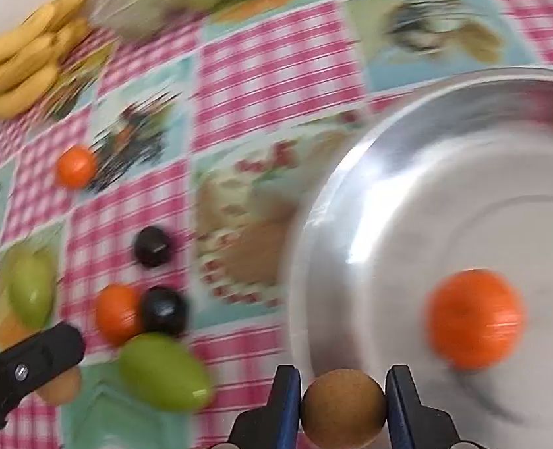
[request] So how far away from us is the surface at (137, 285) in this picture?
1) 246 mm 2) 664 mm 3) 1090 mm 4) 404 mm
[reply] 1
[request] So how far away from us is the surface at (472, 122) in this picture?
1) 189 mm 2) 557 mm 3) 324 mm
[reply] 1
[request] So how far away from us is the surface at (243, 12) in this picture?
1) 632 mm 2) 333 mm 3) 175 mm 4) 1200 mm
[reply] 2
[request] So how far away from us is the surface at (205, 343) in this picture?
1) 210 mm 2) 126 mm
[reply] 1
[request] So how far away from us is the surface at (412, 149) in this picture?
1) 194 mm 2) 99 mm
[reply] 1
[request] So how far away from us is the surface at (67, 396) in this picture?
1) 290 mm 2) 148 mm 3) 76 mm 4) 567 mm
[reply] 2
